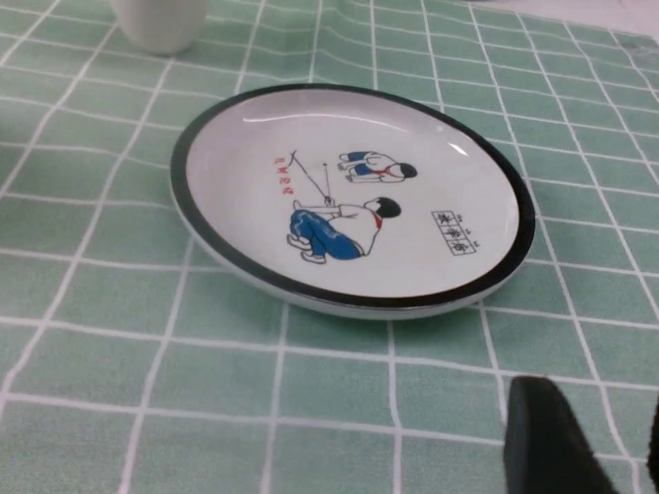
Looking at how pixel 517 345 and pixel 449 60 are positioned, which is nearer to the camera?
pixel 517 345

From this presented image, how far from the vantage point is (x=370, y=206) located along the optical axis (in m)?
0.348

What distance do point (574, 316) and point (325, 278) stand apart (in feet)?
0.429

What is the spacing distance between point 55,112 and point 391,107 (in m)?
0.201

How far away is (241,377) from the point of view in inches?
10.19

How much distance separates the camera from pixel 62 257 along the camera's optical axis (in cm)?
29.7

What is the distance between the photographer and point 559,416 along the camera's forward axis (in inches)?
3.58

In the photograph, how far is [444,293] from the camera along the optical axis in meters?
0.284

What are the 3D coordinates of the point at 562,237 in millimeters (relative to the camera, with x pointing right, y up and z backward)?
(138, 6, -361)

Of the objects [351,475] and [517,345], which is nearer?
[351,475]

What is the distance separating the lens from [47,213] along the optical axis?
317mm

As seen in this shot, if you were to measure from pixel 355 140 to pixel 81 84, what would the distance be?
0.175 metres

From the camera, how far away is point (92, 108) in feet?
1.277

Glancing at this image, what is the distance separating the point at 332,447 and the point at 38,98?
28.2 cm

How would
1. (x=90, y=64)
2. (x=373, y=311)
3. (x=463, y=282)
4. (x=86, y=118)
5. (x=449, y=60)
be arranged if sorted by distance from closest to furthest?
(x=373, y=311), (x=463, y=282), (x=86, y=118), (x=90, y=64), (x=449, y=60)

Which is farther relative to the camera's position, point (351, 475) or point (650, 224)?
point (650, 224)

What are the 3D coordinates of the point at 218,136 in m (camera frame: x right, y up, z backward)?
(-0.062, 0.062, -0.357)

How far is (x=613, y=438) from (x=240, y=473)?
15.8 centimetres

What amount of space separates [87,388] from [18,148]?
6.55 inches

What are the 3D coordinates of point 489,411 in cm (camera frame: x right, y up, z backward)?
(6.9, -7.1, -26.3)

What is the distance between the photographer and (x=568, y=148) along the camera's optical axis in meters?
0.438

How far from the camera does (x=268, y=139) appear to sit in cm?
37.6

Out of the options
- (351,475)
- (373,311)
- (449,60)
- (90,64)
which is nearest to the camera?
(351,475)
